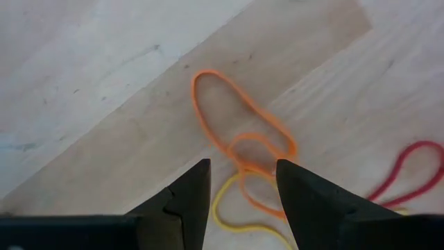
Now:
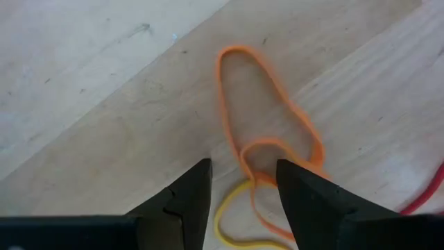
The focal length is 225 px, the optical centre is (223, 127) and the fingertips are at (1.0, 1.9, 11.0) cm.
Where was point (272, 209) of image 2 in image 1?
[262, 195]
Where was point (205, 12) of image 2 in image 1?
[202, 35]
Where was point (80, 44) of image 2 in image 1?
[103, 62]
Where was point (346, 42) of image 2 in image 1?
[314, 56]
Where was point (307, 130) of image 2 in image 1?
[281, 133]
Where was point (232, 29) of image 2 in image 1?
[224, 48]
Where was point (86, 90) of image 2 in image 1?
[106, 98]
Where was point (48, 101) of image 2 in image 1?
[75, 107]
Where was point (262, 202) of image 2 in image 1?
[253, 190]
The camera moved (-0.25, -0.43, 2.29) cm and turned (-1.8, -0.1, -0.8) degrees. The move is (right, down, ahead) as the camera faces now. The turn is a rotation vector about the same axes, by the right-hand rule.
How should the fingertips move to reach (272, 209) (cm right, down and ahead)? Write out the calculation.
Same point in image 1: (262, 195)
Lens distortion: small
With the camera's turn undone = (262, 195) rotated by (1.8, 0.1, 0.8) degrees = (261, 188)
Parallax in y = 188 - 209 = -21 px
Pixels from centre = 188 - 127 = 61 px
Depth = (focal length * move down - pixels from centre * move ahead) / parallax = (225 * (-0.43) - 61 * 2.29) / (-21) = (-96.75 - 139.69) / (-21) = -236.44 / (-21) = 11.3 cm
Right of the camera = (x - centre x) * depth / focal length = (272 - 223) * 11.3 / 225 = 2.5 cm
Down from the camera = (y - centre y) * depth / focal length = (209 - 127) * 11.3 / 225 = 4.1 cm
From the fingertips = (right, down, depth) - fingertips = (2.5, 4.1, 11.3) - (1.0, 1.9, 11.0) = (1.5, 2.2, 0.3) cm
Between the fingers? no
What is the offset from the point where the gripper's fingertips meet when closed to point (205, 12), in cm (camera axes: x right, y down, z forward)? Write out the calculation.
Same point in image 1: (202, 35)
Lens distortion: small
With the camera's turn undone = (202, 35) rotated by (1.8, 0.1, 0.8) degrees = (203, 26)
Parallax in y = 26 - 12 = 14 px
Pixels from centre = 26 - 127 = -101 px
Depth = (focal length * move down - pixels from centre * move ahead) / parallax = (225 * (-0.43) - (-101) * 2.29) / 14 = (-96.75 - (-231.29)) / 14 = 134.54 / 14 = 9.6 cm
Right of the camera = (x - centre x) * depth / focal length = (205 - 223) * 9.6 / 225 = -0.8 cm
Down from the camera = (y - centre y) * depth / focal length = (12 - 127) * 9.6 / 225 = -4.9 cm
From the fingertips = (right, down, depth) - fingertips = (-0.8, -4.9, 9.6) - (1.0, 1.9, 11.0) = (-1.8, -6.8, -1.4) cm
Between the fingers? no
